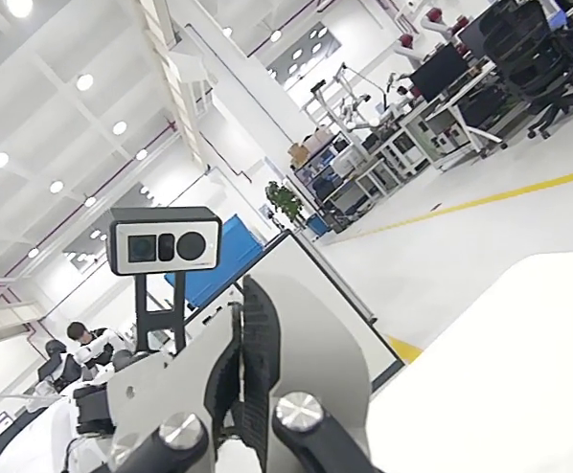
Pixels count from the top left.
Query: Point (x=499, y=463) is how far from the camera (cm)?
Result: 34.7 centimeters
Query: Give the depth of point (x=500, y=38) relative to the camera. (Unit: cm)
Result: 451.9 centimeters
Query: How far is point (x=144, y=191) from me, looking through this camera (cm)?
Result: 658.7 centimeters
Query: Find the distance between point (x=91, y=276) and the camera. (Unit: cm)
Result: 600.1 centimeters
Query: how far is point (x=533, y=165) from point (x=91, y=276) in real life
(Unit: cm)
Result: 510.9 centimeters
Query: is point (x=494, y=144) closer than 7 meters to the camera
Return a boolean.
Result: true
